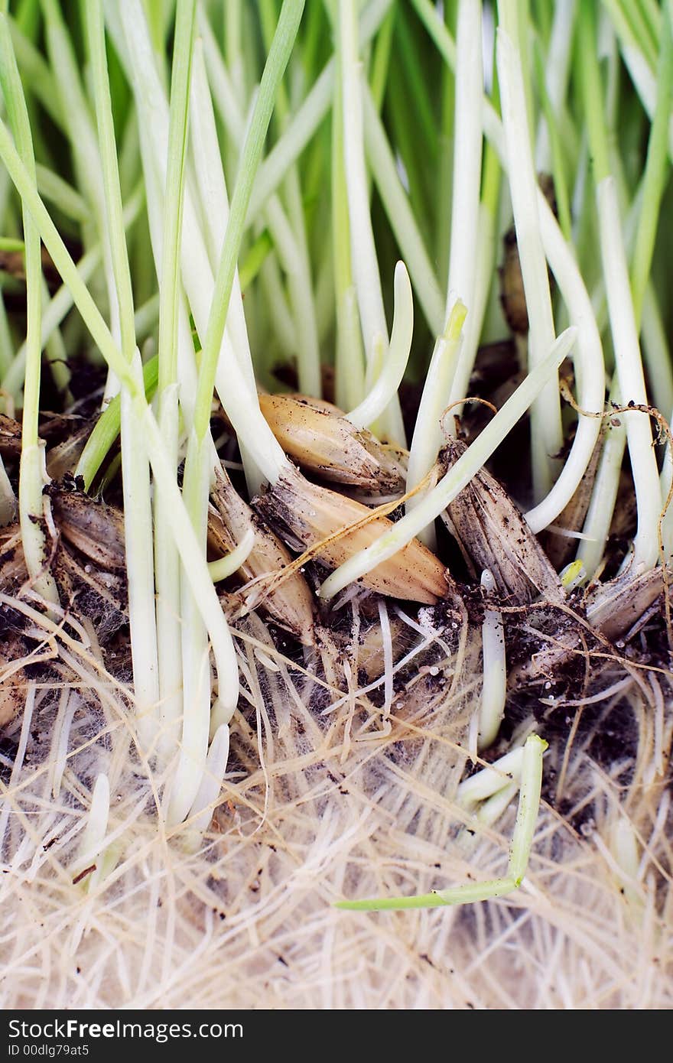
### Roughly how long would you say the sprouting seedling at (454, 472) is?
approximately 1.6 cm

